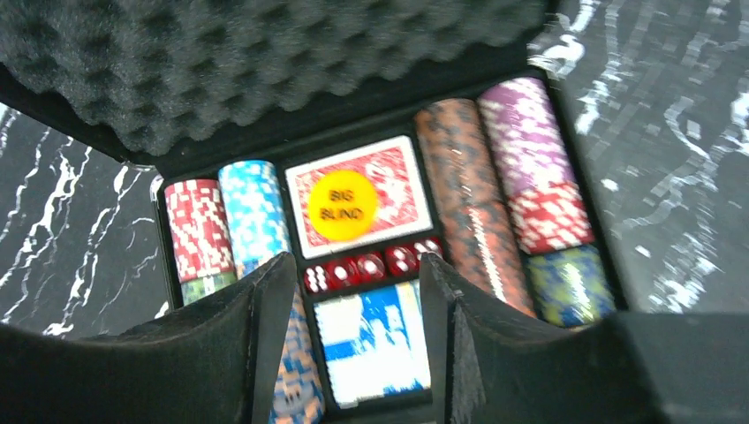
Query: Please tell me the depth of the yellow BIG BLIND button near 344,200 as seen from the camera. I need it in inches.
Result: 10.1 inches, roughly.
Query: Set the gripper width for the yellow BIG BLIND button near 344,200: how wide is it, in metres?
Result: Roughly 0.048 metres.
